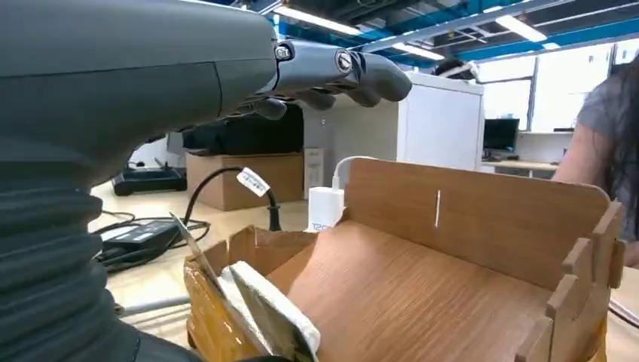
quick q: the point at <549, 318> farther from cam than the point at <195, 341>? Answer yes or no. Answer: No
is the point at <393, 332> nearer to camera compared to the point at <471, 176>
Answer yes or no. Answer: Yes
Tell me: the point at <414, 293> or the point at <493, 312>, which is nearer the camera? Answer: point at <493, 312>
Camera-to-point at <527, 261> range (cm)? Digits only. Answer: 19
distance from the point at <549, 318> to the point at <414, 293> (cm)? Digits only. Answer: 9
